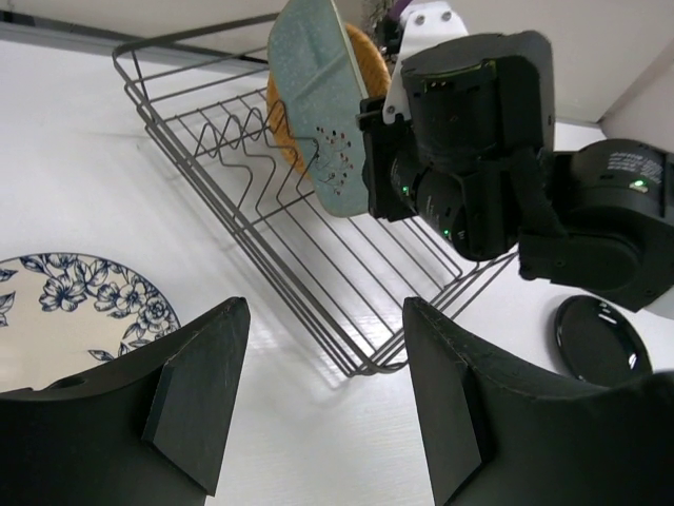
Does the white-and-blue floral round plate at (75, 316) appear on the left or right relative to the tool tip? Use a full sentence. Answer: Aligning the TCP with the white-and-blue floral round plate at (75, 316) requires a shift to the left.
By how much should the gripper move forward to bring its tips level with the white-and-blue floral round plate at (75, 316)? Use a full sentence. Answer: For the fingertips to be even with the white-and-blue floral round plate at (75, 316), the arm must advance 10.6 cm.
